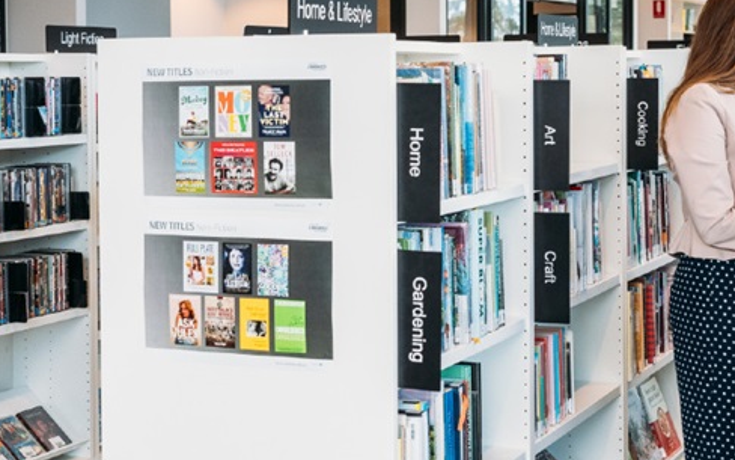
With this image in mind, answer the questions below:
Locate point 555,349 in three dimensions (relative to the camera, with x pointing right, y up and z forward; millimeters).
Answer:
(501, -319, 4292)

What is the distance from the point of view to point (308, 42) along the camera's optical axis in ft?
10.5

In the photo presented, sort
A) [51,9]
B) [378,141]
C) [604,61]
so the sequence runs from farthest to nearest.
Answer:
[51,9]
[604,61]
[378,141]

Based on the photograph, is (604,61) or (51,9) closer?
(604,61)

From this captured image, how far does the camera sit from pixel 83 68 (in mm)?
5701

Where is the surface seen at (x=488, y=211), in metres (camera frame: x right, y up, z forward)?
(0.29, 0.04, 3.90)

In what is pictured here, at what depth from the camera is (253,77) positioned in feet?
10.7

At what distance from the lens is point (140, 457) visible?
136 inches

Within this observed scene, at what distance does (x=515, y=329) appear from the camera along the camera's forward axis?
3.92 m

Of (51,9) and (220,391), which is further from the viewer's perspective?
(51,9)

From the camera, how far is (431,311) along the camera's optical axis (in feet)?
10.5

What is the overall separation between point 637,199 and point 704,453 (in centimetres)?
134

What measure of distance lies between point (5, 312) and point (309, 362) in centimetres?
238

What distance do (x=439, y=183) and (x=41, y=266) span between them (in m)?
2.57

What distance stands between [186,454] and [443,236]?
2.42ft

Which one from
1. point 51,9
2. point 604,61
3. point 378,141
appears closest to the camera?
point 378,141

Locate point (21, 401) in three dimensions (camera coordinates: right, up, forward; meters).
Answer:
(-1.23, -0.61, 5.64)

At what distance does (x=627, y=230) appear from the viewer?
496cm

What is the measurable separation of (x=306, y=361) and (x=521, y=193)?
3.08 feet

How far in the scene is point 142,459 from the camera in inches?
136

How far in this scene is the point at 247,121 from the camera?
10.7 ft

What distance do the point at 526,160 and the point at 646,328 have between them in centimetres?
144
